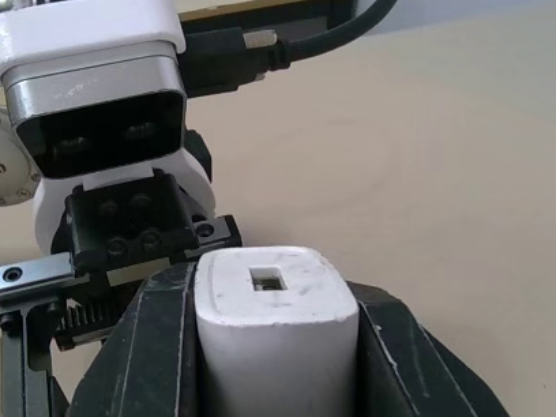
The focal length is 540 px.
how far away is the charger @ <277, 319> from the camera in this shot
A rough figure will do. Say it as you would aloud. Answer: Seven centimetres.
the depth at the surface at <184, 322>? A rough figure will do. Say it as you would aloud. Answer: Seven centimetres.
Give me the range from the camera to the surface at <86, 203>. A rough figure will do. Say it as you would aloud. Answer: Fifteen centimetres.
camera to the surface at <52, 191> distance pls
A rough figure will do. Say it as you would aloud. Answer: Sixteen centimetres.
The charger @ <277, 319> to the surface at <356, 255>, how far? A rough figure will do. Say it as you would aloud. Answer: Nineteen centimetres.
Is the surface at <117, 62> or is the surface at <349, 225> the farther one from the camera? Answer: The surface at <349, 225>.
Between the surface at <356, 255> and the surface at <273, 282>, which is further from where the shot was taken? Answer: The surface at <356, 255>.
